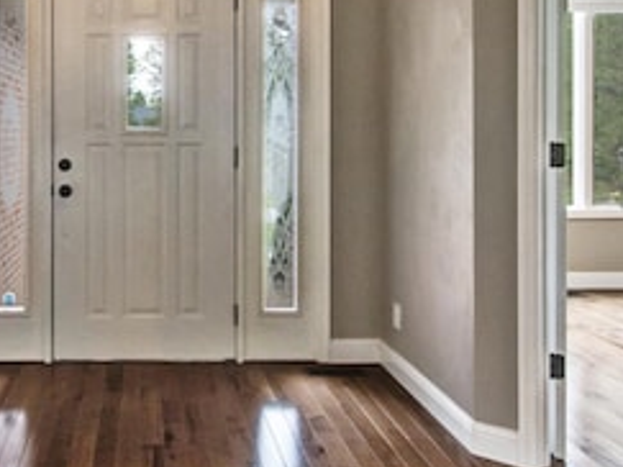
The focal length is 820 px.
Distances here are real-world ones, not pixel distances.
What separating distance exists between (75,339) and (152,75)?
4.91 feet

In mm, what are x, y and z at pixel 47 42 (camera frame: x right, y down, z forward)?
(-1413, -1023, 4154)

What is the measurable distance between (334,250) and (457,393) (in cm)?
117

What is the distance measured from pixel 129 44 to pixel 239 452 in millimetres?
2193

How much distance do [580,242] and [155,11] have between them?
4374 mm

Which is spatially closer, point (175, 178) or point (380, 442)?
point (380, 442)

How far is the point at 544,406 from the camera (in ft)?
11.1

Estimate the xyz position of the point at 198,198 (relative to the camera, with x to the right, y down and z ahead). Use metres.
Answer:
(-0.62, -0.19, 4.41)

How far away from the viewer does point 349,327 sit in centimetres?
464

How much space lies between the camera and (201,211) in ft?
14.5

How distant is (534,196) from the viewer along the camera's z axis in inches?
129

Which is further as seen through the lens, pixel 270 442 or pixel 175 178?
pixel 175 178

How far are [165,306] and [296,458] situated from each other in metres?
1.43

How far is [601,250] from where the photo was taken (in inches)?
286

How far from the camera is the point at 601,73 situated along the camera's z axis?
7199 millimetres

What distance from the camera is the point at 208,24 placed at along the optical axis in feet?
14.1

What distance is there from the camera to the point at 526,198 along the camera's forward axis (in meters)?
3.29

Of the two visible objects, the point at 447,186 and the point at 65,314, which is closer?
the point at 447,186

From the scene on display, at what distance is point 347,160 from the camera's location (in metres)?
4.52

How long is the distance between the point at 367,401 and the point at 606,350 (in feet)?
6.31

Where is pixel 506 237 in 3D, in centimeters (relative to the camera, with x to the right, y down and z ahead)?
(71, 0, 336)
